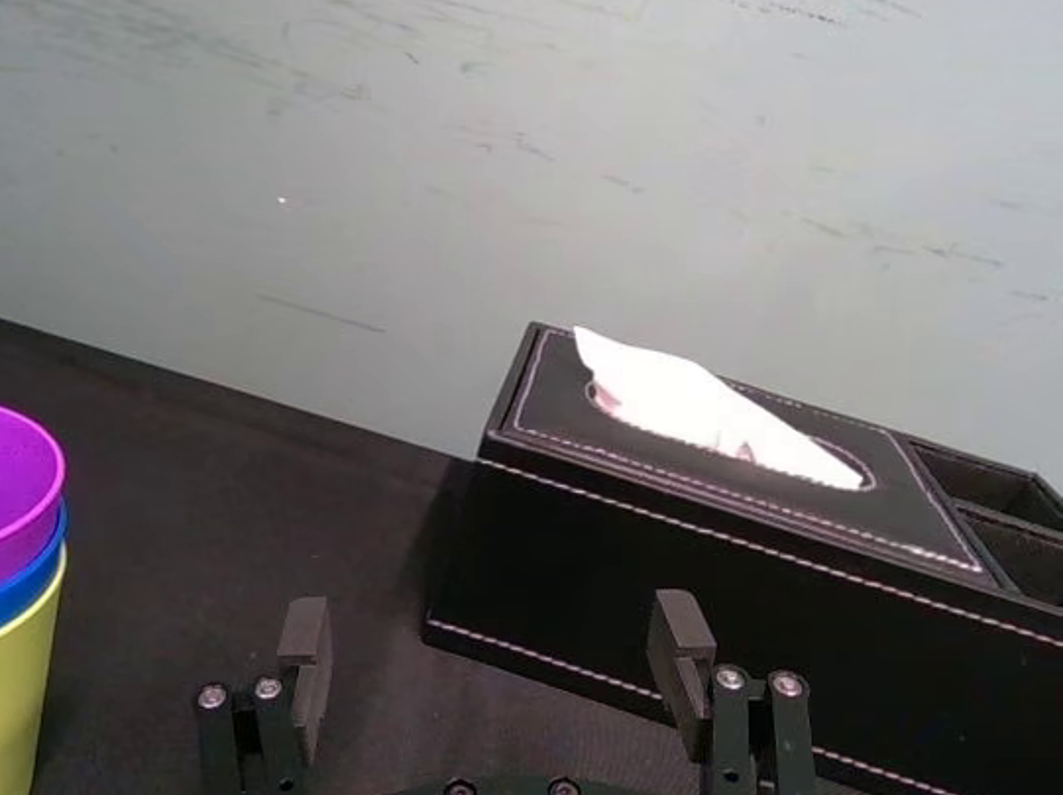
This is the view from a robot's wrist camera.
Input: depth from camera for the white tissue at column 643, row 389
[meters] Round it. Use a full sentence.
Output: In camera coordinates, the white tissue at column 643, row 389 has a depth of 0.29 m.
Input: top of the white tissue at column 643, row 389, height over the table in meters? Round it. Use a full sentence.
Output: Measured up from the table, the highest point of the white tissue at column 643, row 389 is at 0.11 m.
